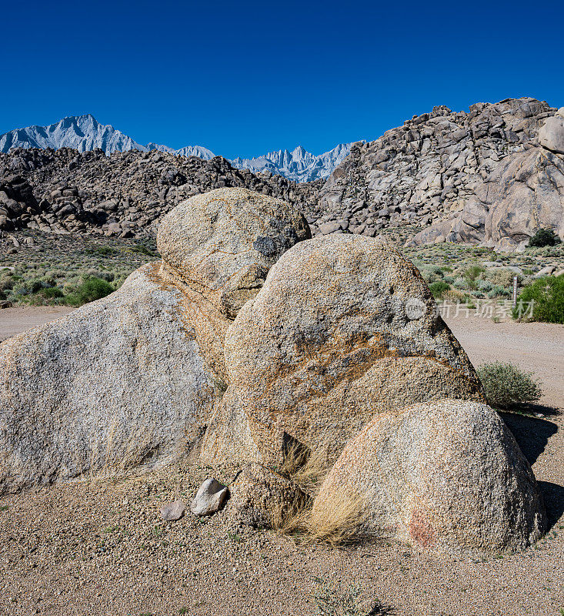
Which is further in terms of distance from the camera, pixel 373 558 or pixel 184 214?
pixel 184 214

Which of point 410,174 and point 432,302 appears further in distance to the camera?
point 410,174

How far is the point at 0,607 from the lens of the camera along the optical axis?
2.90m

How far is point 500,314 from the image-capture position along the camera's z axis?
15273 mm

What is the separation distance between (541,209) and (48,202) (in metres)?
58.8

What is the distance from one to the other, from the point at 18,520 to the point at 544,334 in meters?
13.1

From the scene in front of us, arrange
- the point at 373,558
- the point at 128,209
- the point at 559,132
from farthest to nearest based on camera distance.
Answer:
the point at 128,209 > the point at 559,132 > the point at 373,558

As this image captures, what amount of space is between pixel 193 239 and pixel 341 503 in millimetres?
3285

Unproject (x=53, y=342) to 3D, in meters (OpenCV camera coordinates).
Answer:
(-2.45, 0.37, 4.72)

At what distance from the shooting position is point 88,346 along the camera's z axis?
4.76m

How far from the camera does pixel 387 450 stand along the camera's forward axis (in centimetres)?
366

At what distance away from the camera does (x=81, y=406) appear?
4.43 meters

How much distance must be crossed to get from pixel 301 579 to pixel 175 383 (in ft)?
7.42

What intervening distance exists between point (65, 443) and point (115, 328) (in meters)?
1.27

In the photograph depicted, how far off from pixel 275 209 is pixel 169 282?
5.27 ft

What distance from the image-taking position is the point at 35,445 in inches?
167

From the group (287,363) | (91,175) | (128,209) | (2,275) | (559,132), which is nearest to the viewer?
(287,363)

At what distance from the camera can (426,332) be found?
4.12 meters

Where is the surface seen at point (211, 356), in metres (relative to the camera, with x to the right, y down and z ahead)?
(-0.76, 0.53, 4.81)

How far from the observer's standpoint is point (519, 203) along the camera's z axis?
37188 millimetres

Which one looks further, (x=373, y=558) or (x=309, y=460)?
(x=309, y=460)

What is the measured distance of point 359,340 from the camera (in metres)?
4.08

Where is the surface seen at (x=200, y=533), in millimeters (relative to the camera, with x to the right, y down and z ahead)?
(-652, 1800, 3521)
